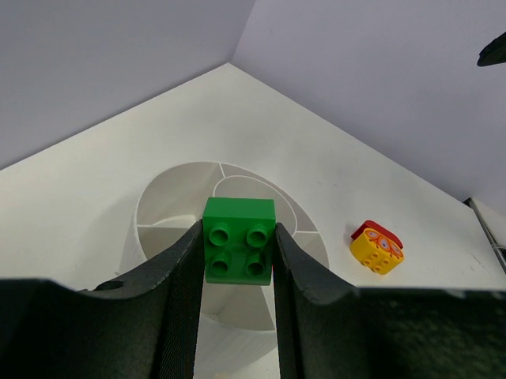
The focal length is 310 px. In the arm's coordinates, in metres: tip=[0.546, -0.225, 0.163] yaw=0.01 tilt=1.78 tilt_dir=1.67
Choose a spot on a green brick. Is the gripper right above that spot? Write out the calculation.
Green brick: pixel (238, 240)
Spot straight below the gripper: (239, 228)
Offset right in the picture ≈ -0.002 m
Offset up in the picture ≈ -0.014 m
Picture right, in the arm's axes = (cos(yaw), sin(yaw)) = (cos(0.01), sin(0.01)) = (1.000, 0.010)
Picture up, in the arm's axes = (-sin(yaw), cos(yaw)) = (-0.010, 1.000)
Move = offset right × picture right + offset up × picture up = -0.002 × (1.000, 0.010) + (-0.014) × (-0.010, 1.000) = (-0.002, -0.014) m
Target = tip + move = (0.546, -0.225) + (-0.002, -0.014) = (0.544, -0.239) m
Length of the move = √((-0.002)² + (-0.014)²) = 0.014 m
Lined up (within 0.02 m)? 0.014 < 0.02, so yes
